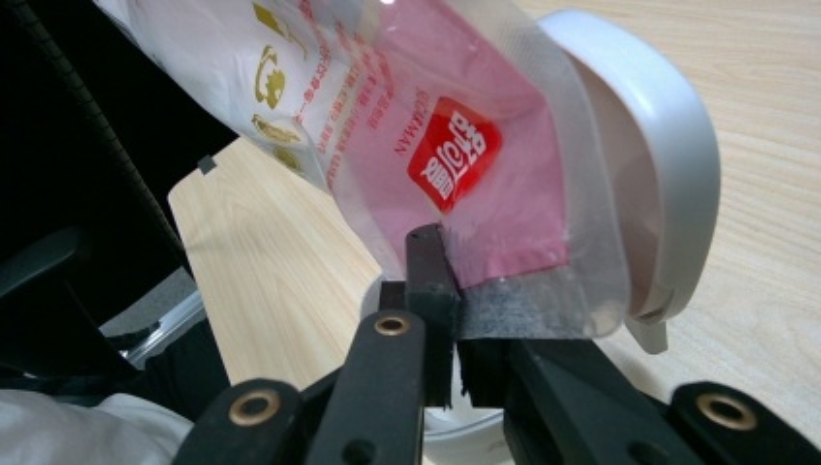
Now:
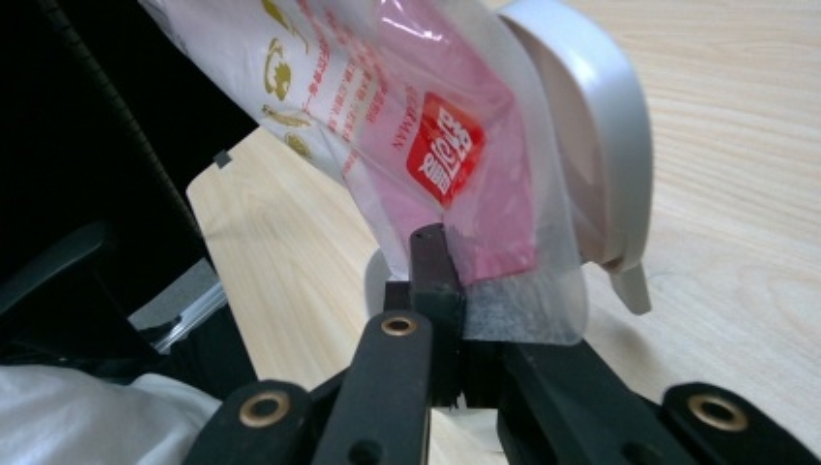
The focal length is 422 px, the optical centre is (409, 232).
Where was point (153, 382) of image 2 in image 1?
[124, 404]
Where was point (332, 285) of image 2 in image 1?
[320, 306]
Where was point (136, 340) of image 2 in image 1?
[107, 352]
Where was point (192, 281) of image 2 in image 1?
[172, 287]
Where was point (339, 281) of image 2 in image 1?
[328, 302]
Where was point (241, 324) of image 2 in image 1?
[220, 343]
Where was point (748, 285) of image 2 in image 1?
[766, 323]
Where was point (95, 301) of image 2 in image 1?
[64, 313]
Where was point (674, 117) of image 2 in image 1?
hidden
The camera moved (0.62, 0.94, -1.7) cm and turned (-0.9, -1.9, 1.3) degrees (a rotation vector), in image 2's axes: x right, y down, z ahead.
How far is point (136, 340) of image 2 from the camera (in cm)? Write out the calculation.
In image 1: (107, 352)
Lens distortion: small
Without the rotation = (107, 352) rotated by (0.9, 1.9, -1.3) degrees = (132, 349)
Disparity in y = 349 - 340 = 9 px, too small to triangulate
Depth ≈ 54.4 cm
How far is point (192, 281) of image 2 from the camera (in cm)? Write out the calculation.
In image 1: (172, 287)
Lens distortion: small
Without the rotation = (172, 287) rotated by (0.9, 1.9, -1.3) degrees = (192, 284)
Disparity in y = 284 - 281 = 3 px, too small to triangulate
Depth ≈ 149.3 cm
